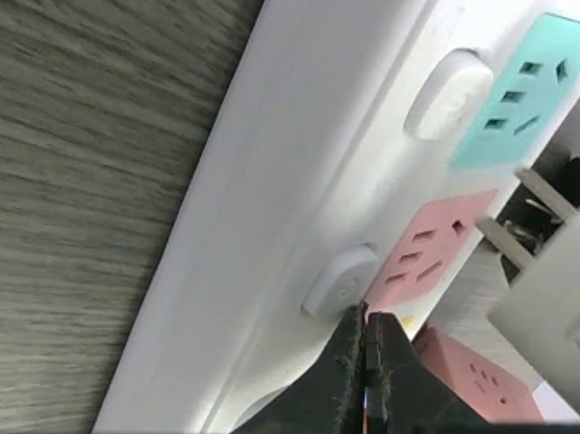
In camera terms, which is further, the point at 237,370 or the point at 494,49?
the point at 237,370

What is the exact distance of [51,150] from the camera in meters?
0.108

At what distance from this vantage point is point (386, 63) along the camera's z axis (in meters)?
0.102

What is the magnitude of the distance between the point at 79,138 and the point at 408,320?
0.330 ft

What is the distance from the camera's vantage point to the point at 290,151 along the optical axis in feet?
0.377

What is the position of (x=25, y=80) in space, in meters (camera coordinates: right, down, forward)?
(-0.035, -0.018, 0.098)

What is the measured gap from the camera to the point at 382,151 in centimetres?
11.4

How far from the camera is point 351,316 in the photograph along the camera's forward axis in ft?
0.433

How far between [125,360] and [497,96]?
0.317ft

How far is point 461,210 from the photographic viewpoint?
0.492 feet

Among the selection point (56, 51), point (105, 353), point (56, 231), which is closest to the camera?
point (56, 51)

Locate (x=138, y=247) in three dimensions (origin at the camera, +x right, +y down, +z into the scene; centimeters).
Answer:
(-2.9, 0.6, 13.6)

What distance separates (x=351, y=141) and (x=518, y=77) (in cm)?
3.8

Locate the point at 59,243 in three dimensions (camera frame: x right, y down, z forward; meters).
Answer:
(-0.039, 0.005, 0.123)

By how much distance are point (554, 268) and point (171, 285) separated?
7.5 cm

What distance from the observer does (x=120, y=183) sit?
0.399 ft

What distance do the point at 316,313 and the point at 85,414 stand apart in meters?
0.066

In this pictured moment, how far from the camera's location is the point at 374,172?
4.60 inches

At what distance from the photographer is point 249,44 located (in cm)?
11.7

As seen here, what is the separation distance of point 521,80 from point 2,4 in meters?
0.086

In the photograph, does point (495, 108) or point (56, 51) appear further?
point (495, 108)

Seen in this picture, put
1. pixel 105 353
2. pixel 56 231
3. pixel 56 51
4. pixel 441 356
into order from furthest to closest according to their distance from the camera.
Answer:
pixel 441 356 → pixel 105 353 → pixel 56 231 → pixel 56 51
